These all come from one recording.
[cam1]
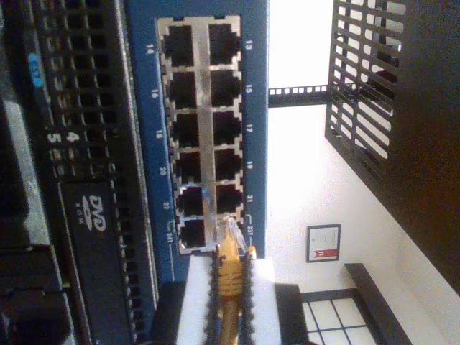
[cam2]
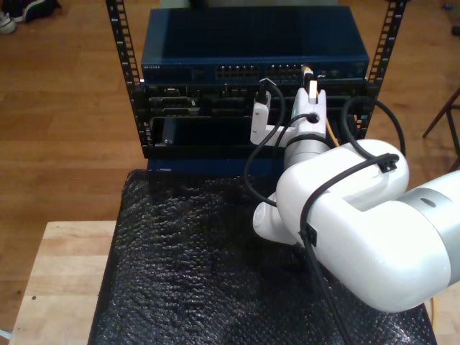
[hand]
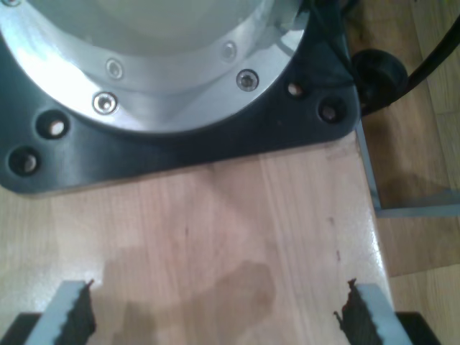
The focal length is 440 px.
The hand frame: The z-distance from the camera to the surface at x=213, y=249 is 17.3 centimetres.
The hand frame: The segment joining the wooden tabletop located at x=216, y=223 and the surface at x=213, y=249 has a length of 1.0 centimetres.
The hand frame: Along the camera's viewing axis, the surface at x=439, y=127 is 85.8 centimetres out.
